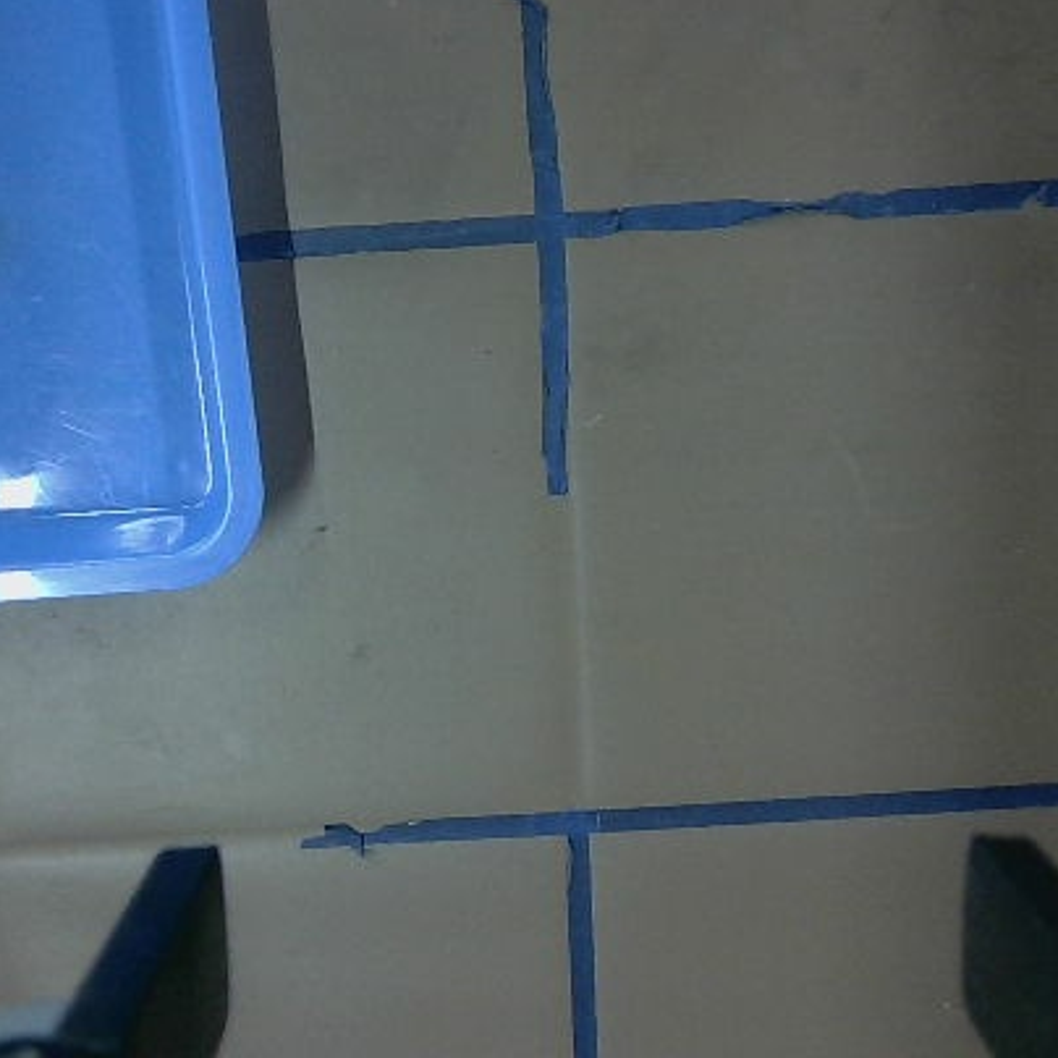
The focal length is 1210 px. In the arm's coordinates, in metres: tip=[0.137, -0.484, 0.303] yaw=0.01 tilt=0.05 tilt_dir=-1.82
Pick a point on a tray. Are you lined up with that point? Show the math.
Tray: at (195, 278)
Going straight down, the gripper lands at: (541, 469)
Error right in the picture ≈ -0.124 m
Error up in the picture ≈ 0.075 m
Picture right, in the arm's axes = (cos(yaw), sin(yaw)) = (cos(0.01), sin(0.01)) = (1.000, 0.010)
Picture up, in the arm's axes = (-sin(yaw), cos(yaw)) = (-0.010, 1.000)
Move = error right · picture right + error up · picture up = -0.124 · (1.000, 0.010) + 0.075 · (-0.010, 1.000) = (-0.125, 0.074) m
Target = tip + move = (0.137, -0.484) + (-0.125, 0.074) = (0.012, -0.410) m
Length of the move = √((-0.125)² + 0.074²) = 0.145 m
Lined up (within 0.02 m)? 0.145 ≥ 0.02, so no
